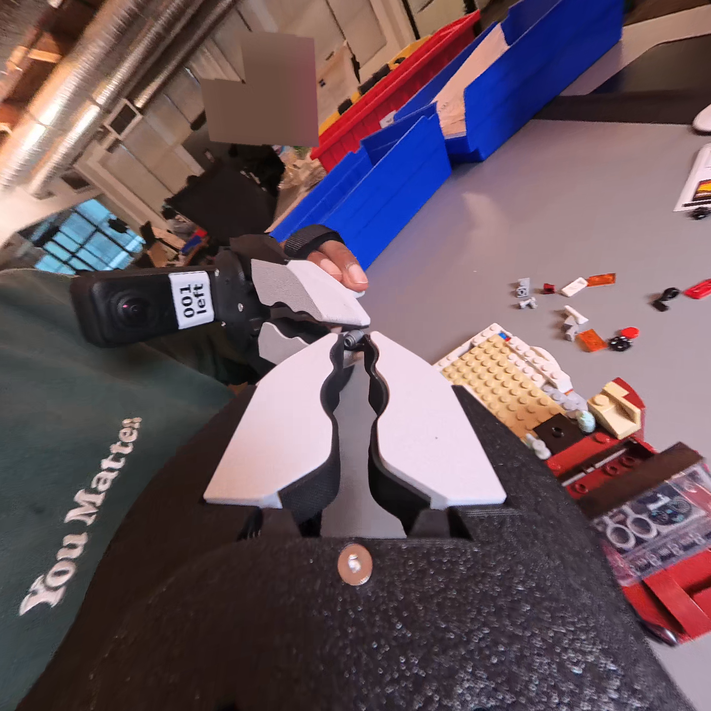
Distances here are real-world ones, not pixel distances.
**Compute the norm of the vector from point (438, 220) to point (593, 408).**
37.2 cm.

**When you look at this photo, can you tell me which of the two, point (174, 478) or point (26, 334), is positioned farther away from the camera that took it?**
Point (26, 334).

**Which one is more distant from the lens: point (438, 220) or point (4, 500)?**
Point (438, 220).

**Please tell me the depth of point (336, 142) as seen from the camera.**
69.1 cm.

